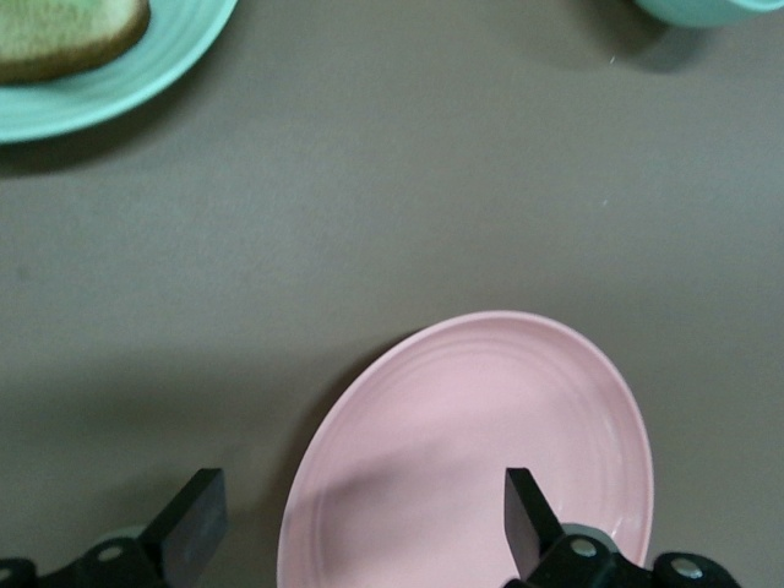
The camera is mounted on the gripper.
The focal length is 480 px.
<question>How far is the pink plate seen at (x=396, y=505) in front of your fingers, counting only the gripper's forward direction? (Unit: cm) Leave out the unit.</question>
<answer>5.5</answer>
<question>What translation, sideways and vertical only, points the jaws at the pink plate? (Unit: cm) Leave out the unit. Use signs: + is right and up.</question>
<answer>1.0, -4.0</answer>
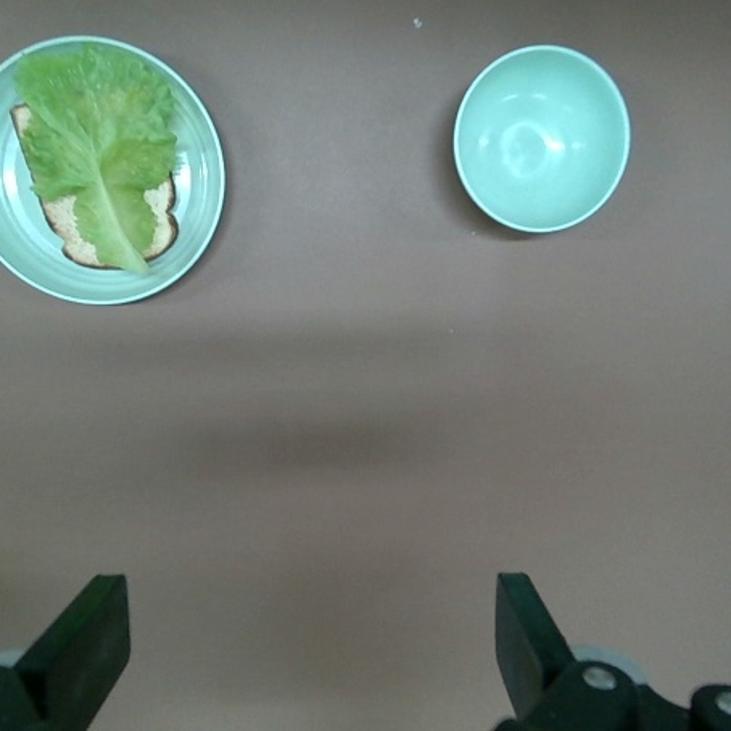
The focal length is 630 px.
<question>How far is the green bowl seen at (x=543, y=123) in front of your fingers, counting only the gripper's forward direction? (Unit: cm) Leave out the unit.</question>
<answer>35.4</answer>
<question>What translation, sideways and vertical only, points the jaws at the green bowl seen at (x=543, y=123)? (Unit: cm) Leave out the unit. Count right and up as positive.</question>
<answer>16.2, 21.5</answer>
